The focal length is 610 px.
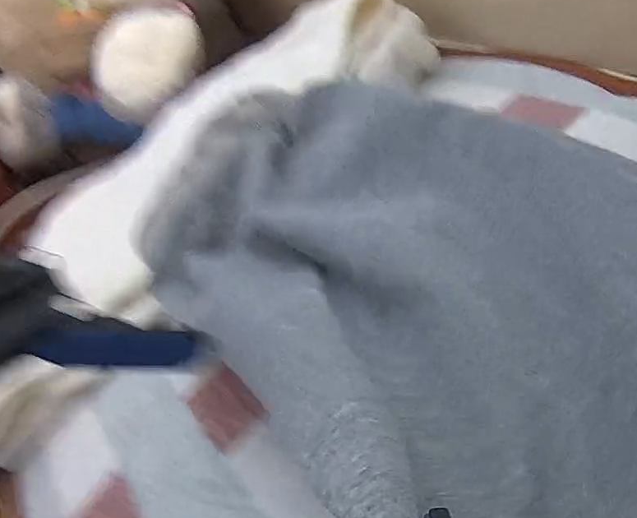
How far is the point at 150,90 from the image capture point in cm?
66.2

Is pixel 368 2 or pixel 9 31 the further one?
pixel 9 31

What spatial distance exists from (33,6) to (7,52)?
76mm

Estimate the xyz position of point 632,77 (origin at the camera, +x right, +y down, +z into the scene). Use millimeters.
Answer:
(220, -143, 389)

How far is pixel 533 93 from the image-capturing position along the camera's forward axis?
0.434m

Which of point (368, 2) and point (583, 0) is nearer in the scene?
point (583, 0)

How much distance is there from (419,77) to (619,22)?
0.196 meters

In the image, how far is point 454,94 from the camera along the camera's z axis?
0.483 metres

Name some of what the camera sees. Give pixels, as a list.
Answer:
- grey garment (571, 326)

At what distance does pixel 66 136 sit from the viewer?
0.729 meters

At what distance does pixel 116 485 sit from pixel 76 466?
58mm

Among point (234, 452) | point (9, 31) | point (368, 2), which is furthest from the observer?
point (9, 31)

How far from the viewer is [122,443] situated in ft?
1.320

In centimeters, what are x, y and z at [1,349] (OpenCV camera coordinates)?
(-12.8, 3.0, 22.0)

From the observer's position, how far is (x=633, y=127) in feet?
1.170

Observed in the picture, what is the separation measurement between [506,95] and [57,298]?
353mm

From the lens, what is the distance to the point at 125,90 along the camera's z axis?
2.142 feet

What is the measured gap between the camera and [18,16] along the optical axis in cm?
78.7
